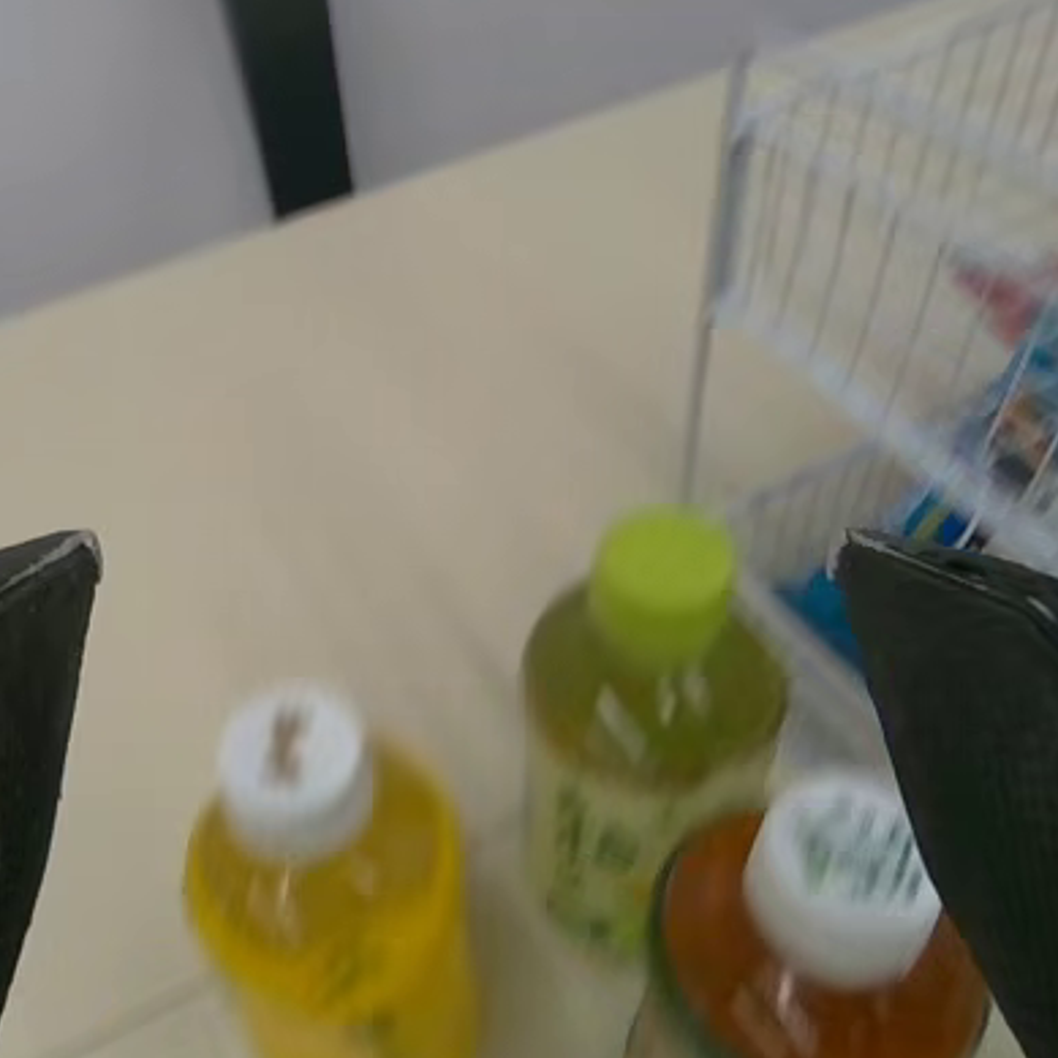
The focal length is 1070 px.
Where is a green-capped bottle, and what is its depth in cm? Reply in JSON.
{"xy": [654, 692], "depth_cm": 23.8}
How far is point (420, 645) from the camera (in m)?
0.404
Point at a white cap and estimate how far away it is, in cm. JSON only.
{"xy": [836, 882], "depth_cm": 17.4}
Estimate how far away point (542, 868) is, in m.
0.298
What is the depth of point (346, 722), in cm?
21.0
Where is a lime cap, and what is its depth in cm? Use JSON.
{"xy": [664, 556], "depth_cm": 22.7}
